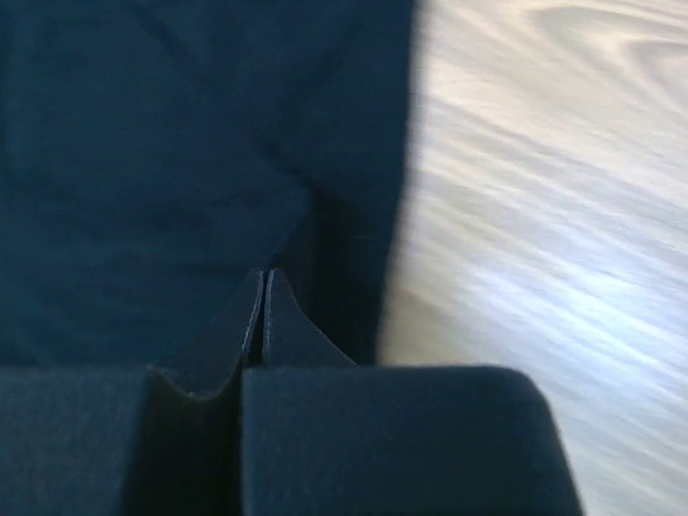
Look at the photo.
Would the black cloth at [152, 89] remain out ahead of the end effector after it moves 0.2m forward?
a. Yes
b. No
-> b
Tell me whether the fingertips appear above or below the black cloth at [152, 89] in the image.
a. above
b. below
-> b
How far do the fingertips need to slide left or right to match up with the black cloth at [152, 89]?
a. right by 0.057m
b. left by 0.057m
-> b
